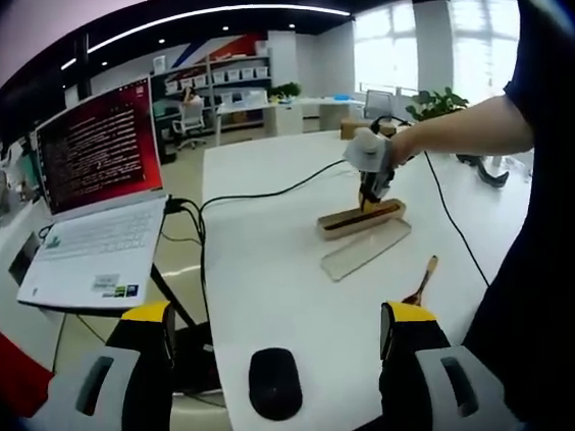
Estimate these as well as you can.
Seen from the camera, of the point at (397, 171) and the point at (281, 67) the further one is the point at (281, 67).
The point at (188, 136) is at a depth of 434 cm.
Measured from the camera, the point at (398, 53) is 239 cm away.
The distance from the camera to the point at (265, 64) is 443 cm.
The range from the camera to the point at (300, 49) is 443 cm.
